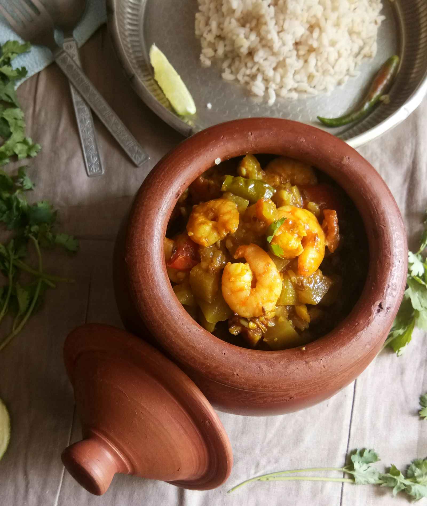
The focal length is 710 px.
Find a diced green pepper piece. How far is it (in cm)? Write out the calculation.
Pixel: (247, 188)
Edge pixels: (222, 183), (273, 193)
Apparent size = √((273 − 222)² + (193 − 183)²) = 52 px
Real size ≈ 2.8 cm
Distance = focal length × real size ÷ apparent size = 710 × 2.8 ÷ 52 = 38.2 cm
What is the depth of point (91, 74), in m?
0.523
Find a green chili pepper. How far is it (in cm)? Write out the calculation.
Pixel: (371, 96)
Edge pixels: (333, 126), (398, 56)
Apparent size = √((398 − 333)² + (126 − 56)²) = 96 px
Real size ≈ 6.9 cm
Distance = focal length × real size ÷ apparent size = 710 × 6.9 ÷ 96 = 51.0 cm
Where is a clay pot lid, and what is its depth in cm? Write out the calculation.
Pixel: (139, 415)
Edge pixels: (64, 343), (213, 487)
Apparent size = √((213 − 64)² + (487 − 343)²) = 207 px
Real size ≈ 10.8 cm
Distance = focal length × real size ÷ apparent size = 710 × 10.8 ÷ 207 = 37.0 cm
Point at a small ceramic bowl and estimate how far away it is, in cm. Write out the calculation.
Pixel: (230, 360)
Edge pixels: (216, 126), (303, 407)
Apparent size = √((303 − 216)² + (407 − 126)²) = 294 px
Real size ≈ 15.1 cm
Distance = focal length × real size ÷ apparent size = 710 × 15.1 ÷ 294 = 36.5 cm
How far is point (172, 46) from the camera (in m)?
0.519
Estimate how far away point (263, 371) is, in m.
0.348
